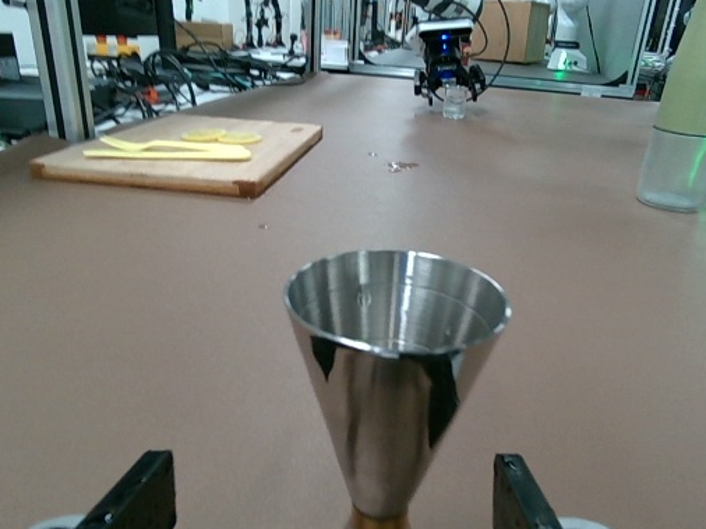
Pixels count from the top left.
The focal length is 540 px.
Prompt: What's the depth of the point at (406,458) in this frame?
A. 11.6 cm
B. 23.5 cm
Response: A

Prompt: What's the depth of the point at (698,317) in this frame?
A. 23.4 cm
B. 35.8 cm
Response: B

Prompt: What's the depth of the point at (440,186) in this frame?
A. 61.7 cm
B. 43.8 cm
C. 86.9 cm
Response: A

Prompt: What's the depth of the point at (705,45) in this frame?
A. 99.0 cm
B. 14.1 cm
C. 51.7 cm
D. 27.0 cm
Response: C

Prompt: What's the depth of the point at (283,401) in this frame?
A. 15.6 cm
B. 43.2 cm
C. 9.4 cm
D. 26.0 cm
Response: D

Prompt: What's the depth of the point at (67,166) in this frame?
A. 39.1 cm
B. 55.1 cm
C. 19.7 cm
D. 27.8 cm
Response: B

